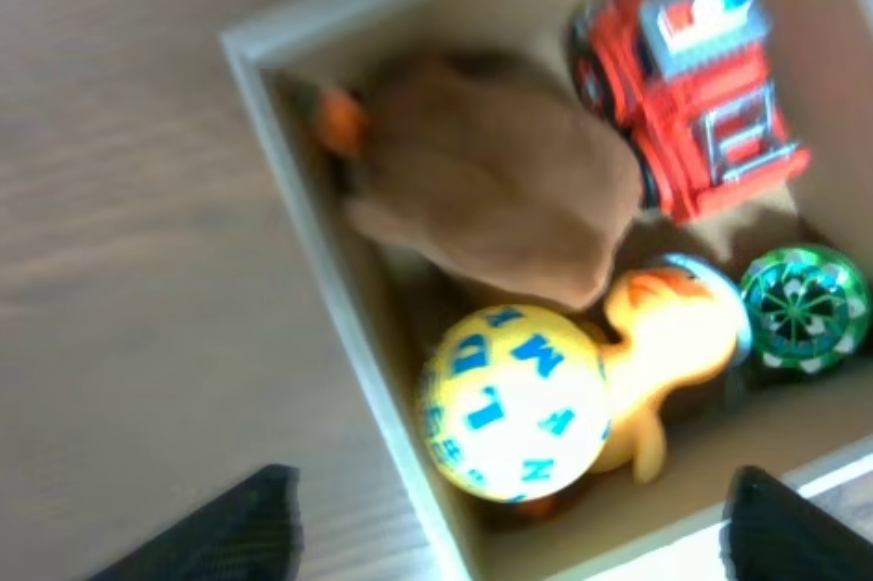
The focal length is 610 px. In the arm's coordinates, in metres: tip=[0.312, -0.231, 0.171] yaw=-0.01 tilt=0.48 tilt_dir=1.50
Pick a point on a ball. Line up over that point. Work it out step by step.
Ball: at (511, 388)
Where the gripper would land: (490, 403)
Offset right in the picture ≈ 0.006 m
Offset up in the picture ≈ 0.005 m
Picture right, in the arm's axes = (cos(yaw), sin(yaw)) = (cos(-0.01), sin(-0.01)) = (1.000, -0.010)
Picture up, in the arm's axes = (-sin(yaw), cos(yaw)) = (0.010, 1.000)
Move = offset right × picture right + offset up × picture up = 0.006 × (1.000, -0.010) + 0.005 × (0.010, 1.000) = (0.006, 0.005) m
Goal = tip + move = (0.312, -0.231) + (0.006, 0.005) = (0.318, -0.226) m
Distance to move = √(0.006² + 0.005²) = 0.008 m
Already lined up (within 0.02 m)? 0.008 < 0.02, so yes
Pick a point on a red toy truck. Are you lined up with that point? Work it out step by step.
Red toy truck: at (669, 69)
Where the gripper would land: (490, 403)
Offset right in the picture ≈ 0.061 m
Offset up in the picture ≈ 0.112 m
Picture right, in the arm's axes = (cos(yaw), sin(yaw)) = (cos(-0.01), sin(-0.01)) = (1.000, -0.010)
Picture up, in the arm's axes = (-sin(yaw), cos(yaw)) = (0.010, 1.000)
Move = offset right × picture right + offset up × picture up = 0.061 × (1.000, -0.010) + 0.112 × (0.010, 1.000) = (0.062, 0.111) m
Goal = tip + move = (0.312, -0.231) + (0.062, 0.111) = (0.374, -0.120) m
Distance to move = √(0.062² + 0.111²) = 0.127 m
Lined up (within 0.02 m)? 0.127 ≥ 0.02, so no
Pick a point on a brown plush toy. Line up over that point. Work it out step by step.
Brown plush toy: at (495, 180)
Where the gripper would land: (490, 403)
Offset right in the picture ≈ 0.000 m
Offset up in the picture ≈ 0.070 m
Picture right, in the arm's axes = (cos(yaw), sin(yaw)) = (cos(-0.01), sin(-0.01)) = (1.000, -0.010)
Picture up, in the arm's axes = (-sin(yaw), cos(yaw)) = (0.010, 1.000)
Move = offset right × picture right + offset up × picture up = 0.000 × (1.000, -0.010) + 0.070 × (0.010, 1.000) = (0.001, 0.070) m
Goal = tip + move = (0.312, -0.231) + (0.001, 0.070) = (0.313, -0.161) m
Distance to move = √(0.001² + 0.070²) = 0.070 m
Already lined up (within 0.02 m)? 0.070 ≥ 0.02, so no
